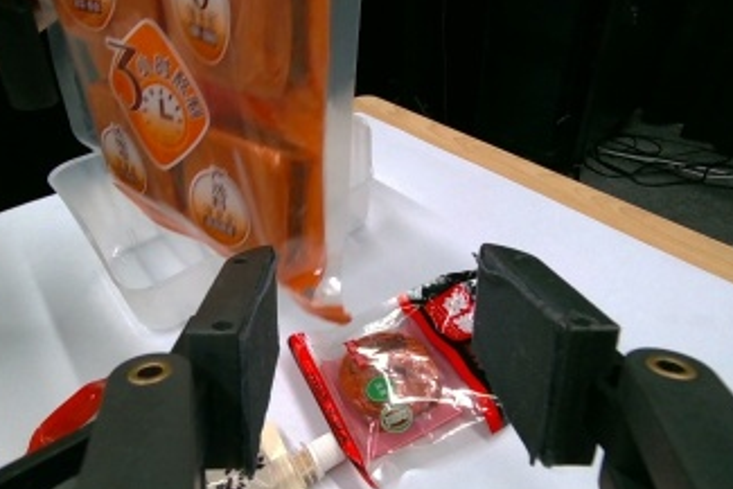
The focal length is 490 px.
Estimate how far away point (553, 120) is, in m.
1.58
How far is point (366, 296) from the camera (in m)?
0.38
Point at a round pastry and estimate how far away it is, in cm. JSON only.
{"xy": [391, 386], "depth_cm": 28.6}
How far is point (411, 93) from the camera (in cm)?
159.5
